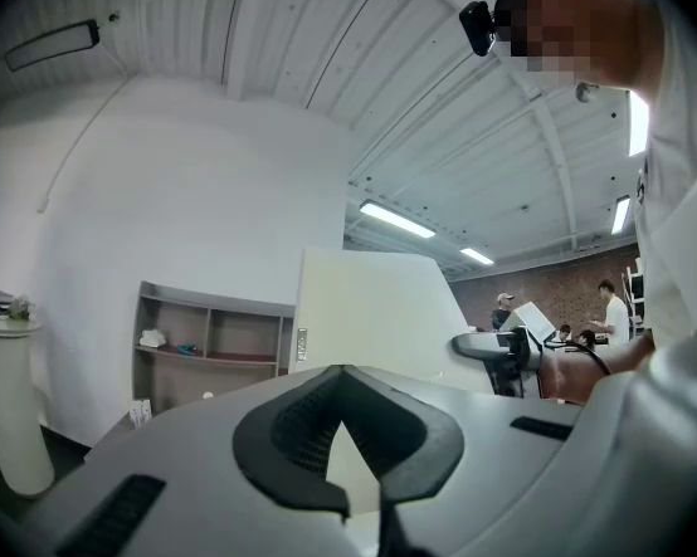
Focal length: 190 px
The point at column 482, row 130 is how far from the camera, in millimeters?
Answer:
1270 mm.
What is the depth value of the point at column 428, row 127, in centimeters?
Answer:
137.5 cm.
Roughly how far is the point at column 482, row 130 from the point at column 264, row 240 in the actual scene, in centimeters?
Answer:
209.1 cm.
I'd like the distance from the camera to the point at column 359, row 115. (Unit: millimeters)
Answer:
1318 mm.
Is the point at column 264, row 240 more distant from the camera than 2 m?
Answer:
No.
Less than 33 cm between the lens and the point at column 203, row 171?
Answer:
No.
